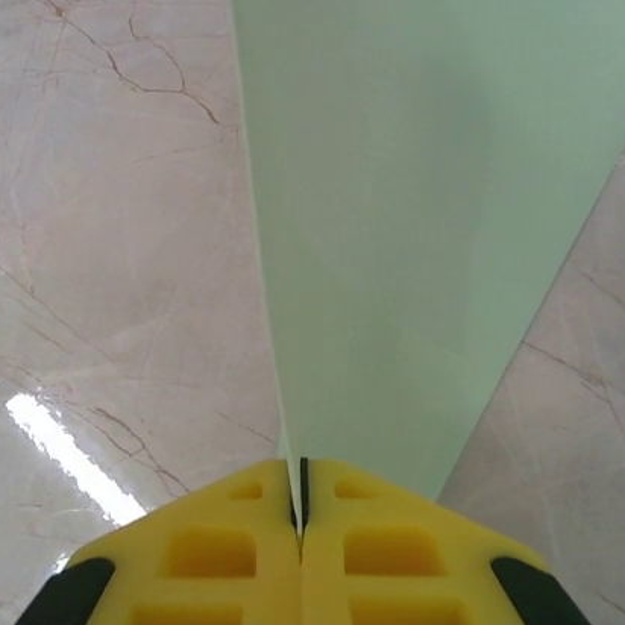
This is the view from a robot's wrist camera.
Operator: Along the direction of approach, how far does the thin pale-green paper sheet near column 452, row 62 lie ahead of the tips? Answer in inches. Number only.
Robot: 2.5
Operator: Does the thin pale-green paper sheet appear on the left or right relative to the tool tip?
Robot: right
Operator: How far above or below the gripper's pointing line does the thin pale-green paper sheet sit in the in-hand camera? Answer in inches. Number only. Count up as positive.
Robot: +2.2
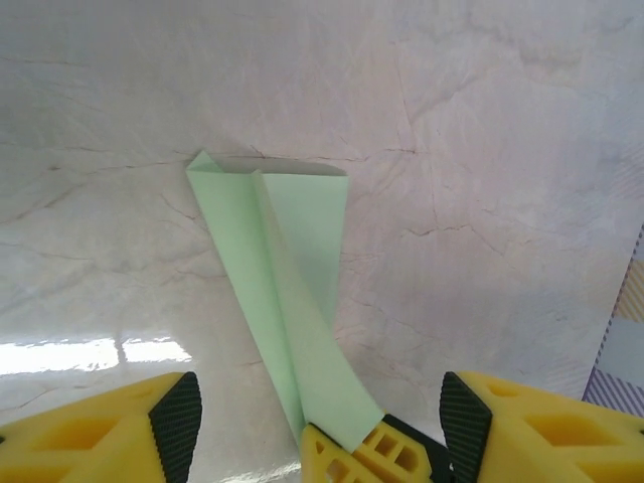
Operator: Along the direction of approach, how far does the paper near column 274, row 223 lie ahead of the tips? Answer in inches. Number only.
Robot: 3.6
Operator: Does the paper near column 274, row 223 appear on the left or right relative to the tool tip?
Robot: left
